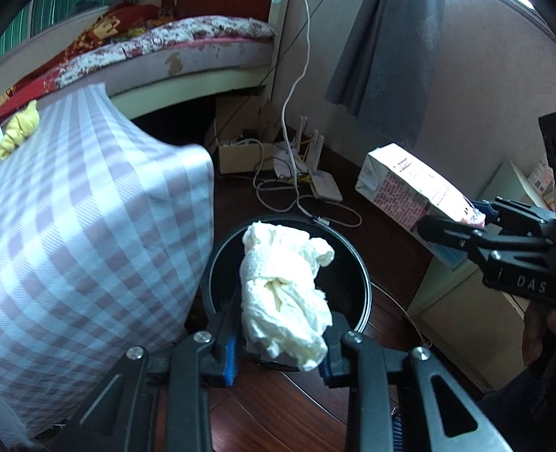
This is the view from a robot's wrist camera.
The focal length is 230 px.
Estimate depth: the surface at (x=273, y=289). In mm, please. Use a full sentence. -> In this image, the depth of the surface at (x=273, y=289) is roughly 91 mm.
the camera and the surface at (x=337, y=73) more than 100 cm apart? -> no
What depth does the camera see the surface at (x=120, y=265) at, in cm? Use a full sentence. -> In this image, the depth of the surface at (x=120, y=265) is roughly 13.0 cm.
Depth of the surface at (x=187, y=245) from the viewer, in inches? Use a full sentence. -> The surface at (x=187, y=245) sits 7.2 in from the camera.
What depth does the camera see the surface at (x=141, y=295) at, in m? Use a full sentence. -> The camera sees the surface at (x=141, y=295) at a depth of 0.166 m.
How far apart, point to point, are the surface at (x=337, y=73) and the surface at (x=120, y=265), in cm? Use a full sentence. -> The estimated distance from the surface at (x=120, y=265) to the surface at (x=337, y=73) is 65.8 cm.
